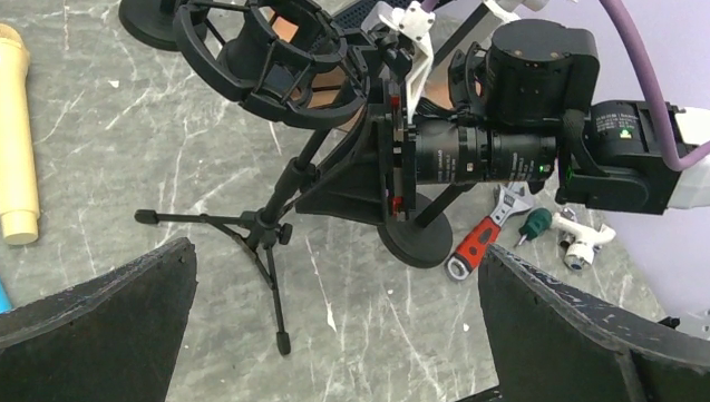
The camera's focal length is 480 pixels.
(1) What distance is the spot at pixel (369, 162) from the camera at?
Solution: About 35.7 cm
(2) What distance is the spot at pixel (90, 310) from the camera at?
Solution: About 9.0 cm
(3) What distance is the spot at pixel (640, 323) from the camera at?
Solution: About 8.6 cm
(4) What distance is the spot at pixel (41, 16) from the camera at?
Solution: About 55.3 cm
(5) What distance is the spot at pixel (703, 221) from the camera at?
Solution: About 76.1 cm
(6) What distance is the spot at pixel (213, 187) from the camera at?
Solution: About 53.3 cm
